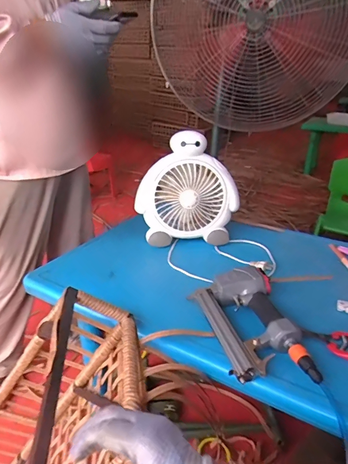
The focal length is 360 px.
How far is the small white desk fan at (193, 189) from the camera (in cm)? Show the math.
Endpoints: (186, 130), (186, 239)
Actual size ≈ 28.1 cm
Size in pixels = 239 − 130 = 109 px
Distance from the camera = focal length × actual size / size in pixels = 360 × 28.1 / 109 = 92.8 cm
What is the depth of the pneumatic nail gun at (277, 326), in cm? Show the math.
Endpoints: (250, 266), (318, 384)
Actual size ≈ 24.2 cm
Size in pixels = √((318 − 250)² + (384 − 266)²) = 136 px
Distance from the camera = focal length × actual size / size in pixels = 360 × 24.2 / 136 = 64.1 cm
